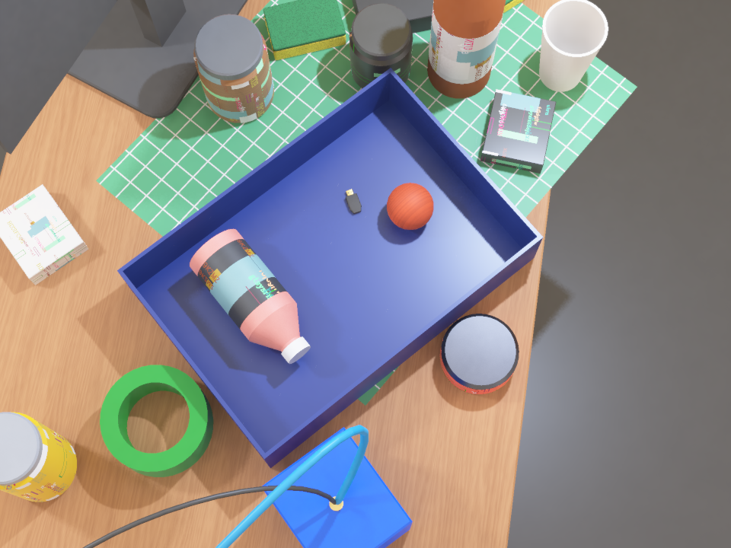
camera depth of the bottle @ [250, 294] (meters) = 1.28
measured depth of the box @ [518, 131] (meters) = 1.37
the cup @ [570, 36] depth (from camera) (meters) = 1.39
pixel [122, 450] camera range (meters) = 1.25
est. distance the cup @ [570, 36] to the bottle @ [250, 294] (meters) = 0.48
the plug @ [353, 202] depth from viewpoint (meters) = 1.37
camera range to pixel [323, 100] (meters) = 1.41
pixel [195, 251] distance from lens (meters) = 1.36
